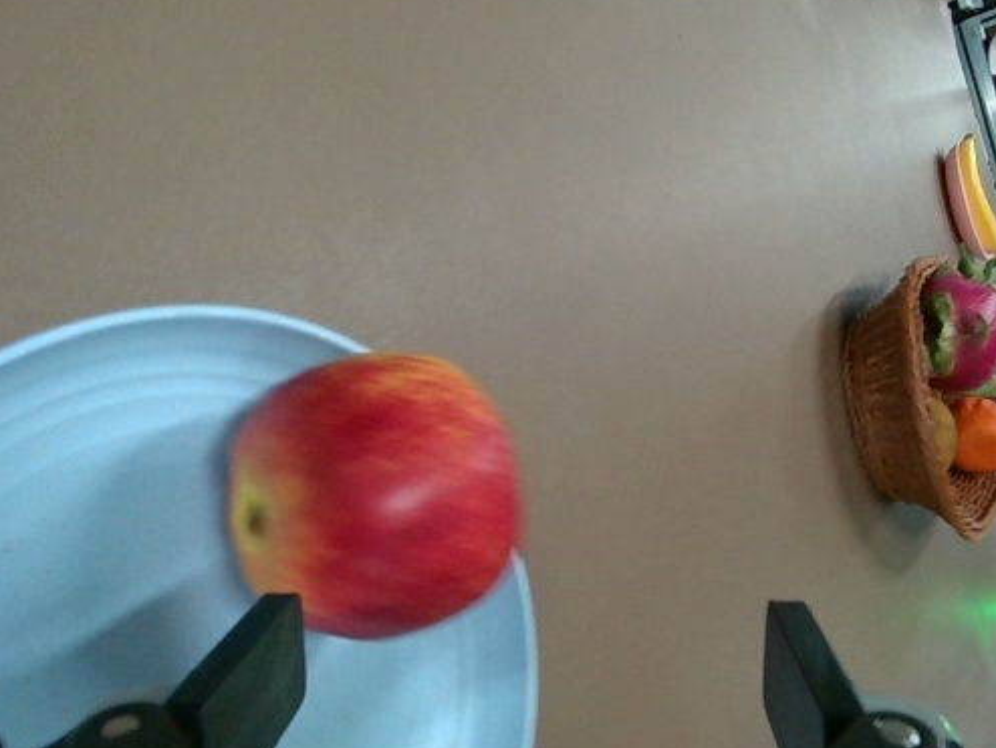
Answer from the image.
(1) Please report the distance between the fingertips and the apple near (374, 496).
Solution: 5.0 cm
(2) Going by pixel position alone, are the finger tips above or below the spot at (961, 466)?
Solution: Below
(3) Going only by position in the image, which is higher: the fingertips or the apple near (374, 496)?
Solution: The apple near (374, 496)
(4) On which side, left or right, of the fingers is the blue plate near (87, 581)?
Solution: Left
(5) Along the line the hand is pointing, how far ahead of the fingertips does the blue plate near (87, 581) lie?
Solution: 1.9 cm
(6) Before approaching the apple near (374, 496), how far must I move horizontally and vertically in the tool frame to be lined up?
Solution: Left 3.8 cm and up 2.7 cm
